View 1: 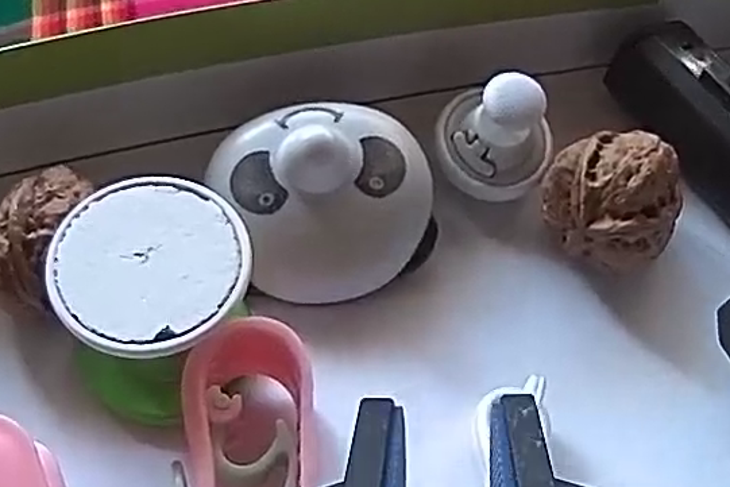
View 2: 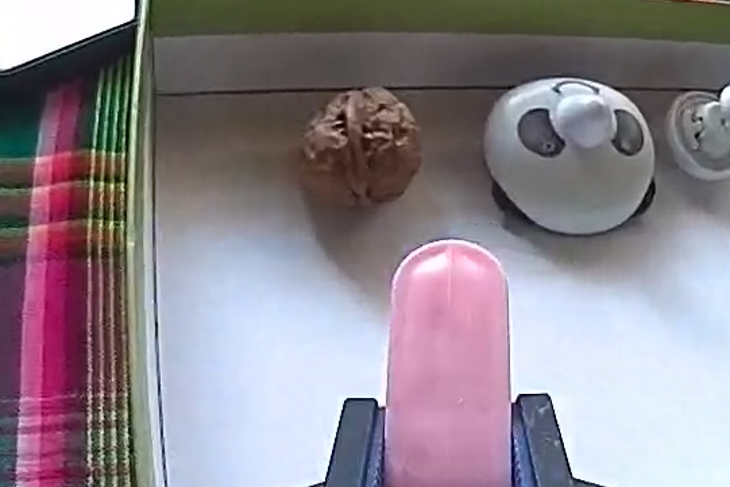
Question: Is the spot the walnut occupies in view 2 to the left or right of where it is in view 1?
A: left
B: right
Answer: A

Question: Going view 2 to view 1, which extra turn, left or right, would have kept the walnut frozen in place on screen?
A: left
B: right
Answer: B

